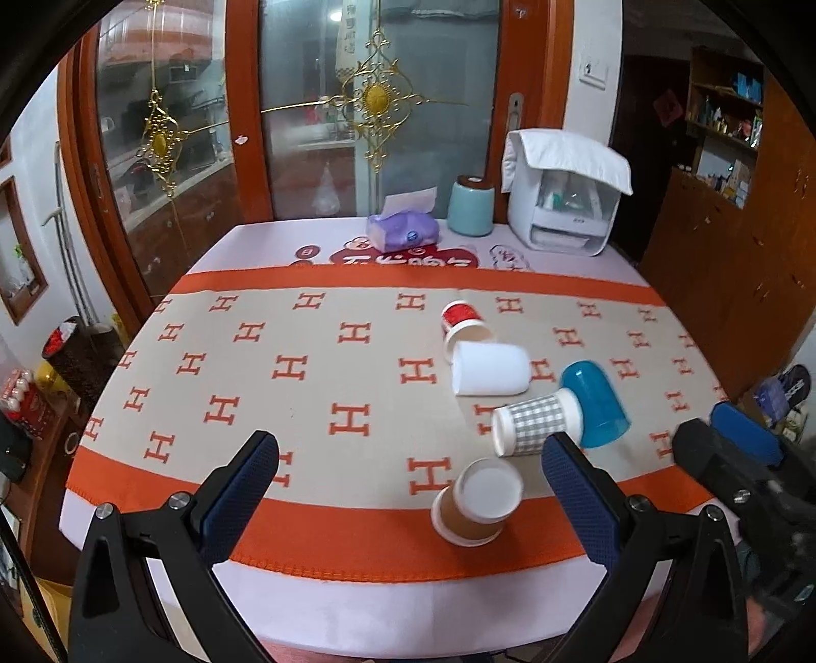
Query: Hey, how would you shift the purple tissue pack at (401, 231) so it ends up where the red paper cup at (463, 323) is? Use the camera's left/right, up/down and forward/back. (Unit: cm) Positive means left and up and forward. Return JSON.
Result: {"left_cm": -8.1, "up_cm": -20.9, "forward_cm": -23.5}
Query: Is the teal canister down or up from the red paper cup as it appears in the image? Return JSON.
Result: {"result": "up"}
Query: Benchmarked against the teal canister, is the red paper cup farther or closer from the viewer's standpoint? Return JSON.
Result: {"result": "closer"}
